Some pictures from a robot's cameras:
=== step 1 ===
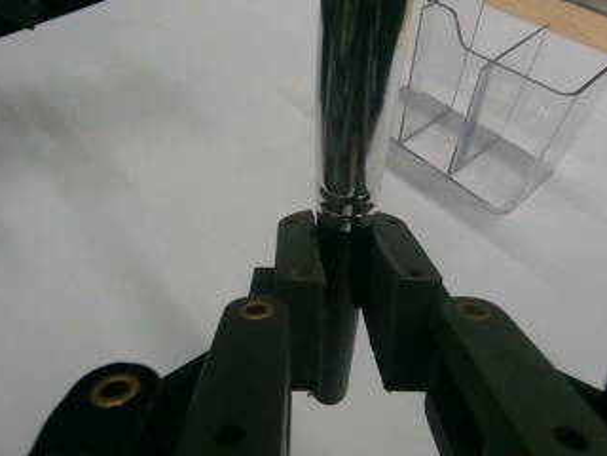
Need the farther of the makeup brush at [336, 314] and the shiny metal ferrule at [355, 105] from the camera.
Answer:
makeup brush
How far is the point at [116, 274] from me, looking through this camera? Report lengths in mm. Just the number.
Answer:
240
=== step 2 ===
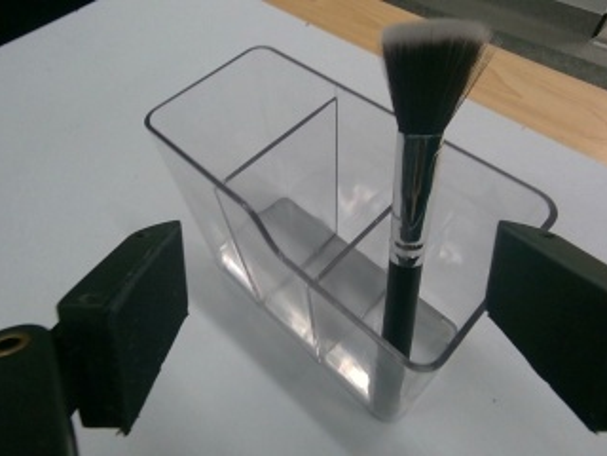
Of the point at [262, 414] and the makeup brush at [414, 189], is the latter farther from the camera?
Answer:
no
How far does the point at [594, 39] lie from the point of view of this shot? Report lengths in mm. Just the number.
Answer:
1402
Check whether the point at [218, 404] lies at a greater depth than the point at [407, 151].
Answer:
yes
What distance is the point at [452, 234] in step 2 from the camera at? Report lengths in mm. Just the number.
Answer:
160
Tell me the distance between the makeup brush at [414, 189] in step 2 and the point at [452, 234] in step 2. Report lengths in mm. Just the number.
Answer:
43
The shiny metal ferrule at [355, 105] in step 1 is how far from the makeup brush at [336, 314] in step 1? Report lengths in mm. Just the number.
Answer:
52
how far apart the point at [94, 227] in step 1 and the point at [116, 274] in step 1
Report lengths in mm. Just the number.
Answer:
43
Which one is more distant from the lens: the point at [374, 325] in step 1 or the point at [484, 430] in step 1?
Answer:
point at [374, 325] in step 1
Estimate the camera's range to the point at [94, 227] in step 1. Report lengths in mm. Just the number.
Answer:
261
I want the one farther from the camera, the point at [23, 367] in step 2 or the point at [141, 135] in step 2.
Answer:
point at [141, 135] in step 2
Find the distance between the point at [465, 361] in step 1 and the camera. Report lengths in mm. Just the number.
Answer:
61
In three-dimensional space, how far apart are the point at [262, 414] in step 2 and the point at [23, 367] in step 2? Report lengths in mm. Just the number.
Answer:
144
